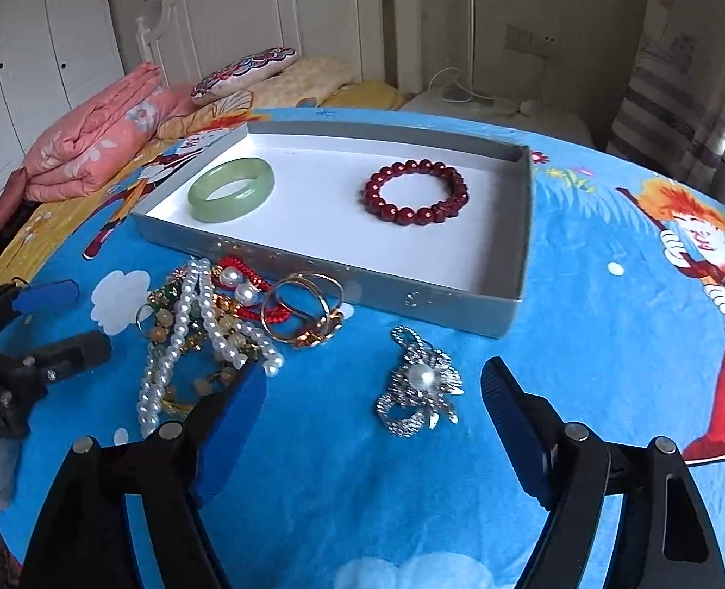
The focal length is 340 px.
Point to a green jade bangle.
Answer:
[232, 189]

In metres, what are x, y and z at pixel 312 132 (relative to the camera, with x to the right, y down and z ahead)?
(-0.051, -0.160, 0.302)

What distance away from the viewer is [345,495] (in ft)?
0.40

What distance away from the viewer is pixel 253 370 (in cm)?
10.3

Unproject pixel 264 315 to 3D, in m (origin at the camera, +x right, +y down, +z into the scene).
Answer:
(-0.054, 0.012, 0.179)

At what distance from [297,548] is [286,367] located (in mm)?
90

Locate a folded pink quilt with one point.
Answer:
[94, 148]

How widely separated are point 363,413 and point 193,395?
9.0 cm

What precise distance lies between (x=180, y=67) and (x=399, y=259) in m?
1.77

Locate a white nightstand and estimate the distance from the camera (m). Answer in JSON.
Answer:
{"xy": [507, 110], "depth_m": 0.749}

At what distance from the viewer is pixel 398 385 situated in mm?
147

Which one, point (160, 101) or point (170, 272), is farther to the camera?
point (160, 101)

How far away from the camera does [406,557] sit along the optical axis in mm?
101

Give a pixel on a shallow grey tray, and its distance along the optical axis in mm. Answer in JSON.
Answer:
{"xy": [317, 278], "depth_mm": 174}

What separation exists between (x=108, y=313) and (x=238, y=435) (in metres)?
0.20

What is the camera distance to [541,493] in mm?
62

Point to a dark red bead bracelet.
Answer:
(416,194)

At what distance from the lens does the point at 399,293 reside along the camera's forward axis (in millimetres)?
159

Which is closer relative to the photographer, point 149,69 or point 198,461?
point 198,461

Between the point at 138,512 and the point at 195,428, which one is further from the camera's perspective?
the point at 138,512

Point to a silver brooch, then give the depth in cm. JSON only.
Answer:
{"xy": [420, 389], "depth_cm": 14.0}

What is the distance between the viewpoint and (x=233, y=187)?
0.918 ft

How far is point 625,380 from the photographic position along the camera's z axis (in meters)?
0.13
